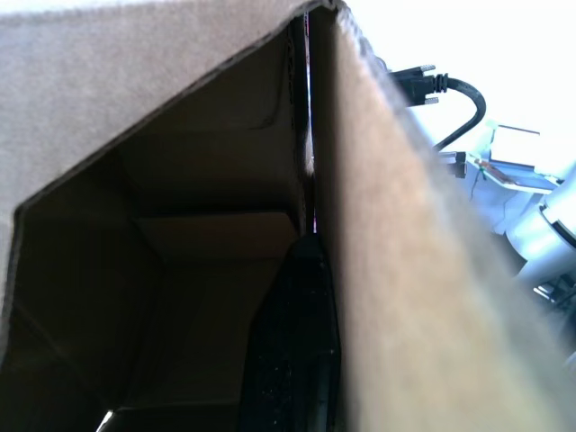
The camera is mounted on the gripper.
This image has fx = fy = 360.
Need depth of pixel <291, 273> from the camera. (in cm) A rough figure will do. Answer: About 8 cm.
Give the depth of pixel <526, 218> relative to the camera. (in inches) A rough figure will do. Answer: About 13 in.
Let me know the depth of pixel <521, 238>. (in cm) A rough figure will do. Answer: About 32 cm.
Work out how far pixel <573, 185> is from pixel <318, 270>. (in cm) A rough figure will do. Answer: About 32 cm.
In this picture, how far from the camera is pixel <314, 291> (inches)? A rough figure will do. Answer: About 3 in.
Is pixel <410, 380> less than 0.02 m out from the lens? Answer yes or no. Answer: No.
